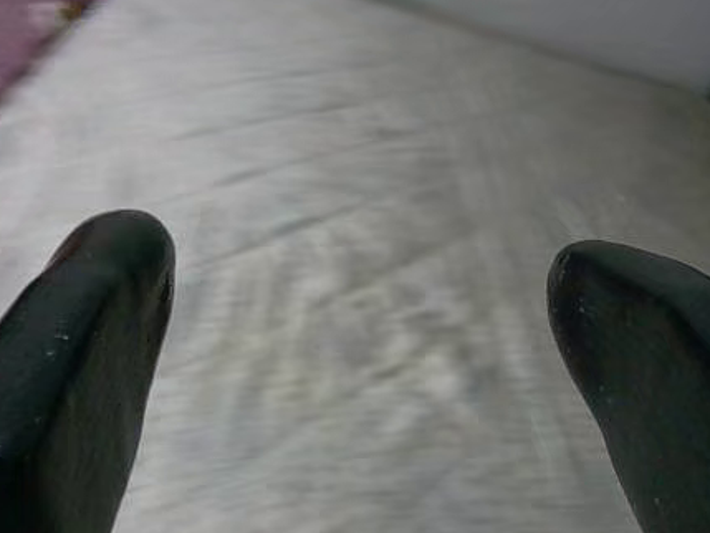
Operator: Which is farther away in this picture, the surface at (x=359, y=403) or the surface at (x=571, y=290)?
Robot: the surface at (x=359, y=403)
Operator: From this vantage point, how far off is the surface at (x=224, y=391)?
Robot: 52.2 cm
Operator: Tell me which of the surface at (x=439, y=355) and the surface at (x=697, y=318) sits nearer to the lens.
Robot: the surface at (x=697, y=318)
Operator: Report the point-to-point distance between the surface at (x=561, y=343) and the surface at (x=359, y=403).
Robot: 45.9 cm
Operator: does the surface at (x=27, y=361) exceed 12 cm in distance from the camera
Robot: no
